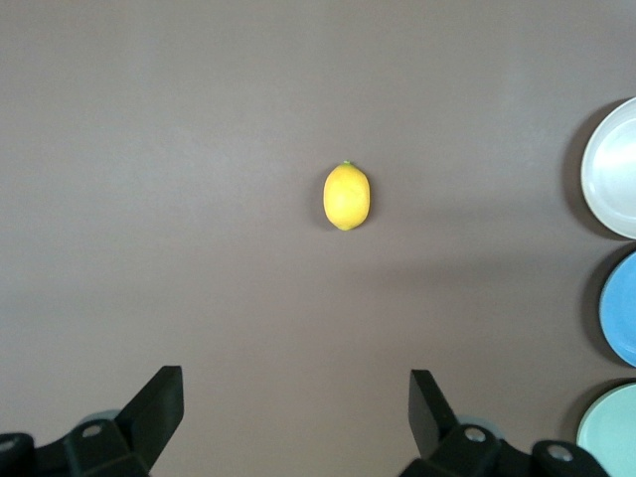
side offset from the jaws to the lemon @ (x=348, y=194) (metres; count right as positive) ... 0.044
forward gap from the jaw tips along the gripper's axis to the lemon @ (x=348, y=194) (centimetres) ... 33.6
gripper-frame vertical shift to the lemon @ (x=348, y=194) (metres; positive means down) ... -0.095
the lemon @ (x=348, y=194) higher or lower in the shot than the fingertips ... higher
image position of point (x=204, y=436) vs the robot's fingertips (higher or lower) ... lower
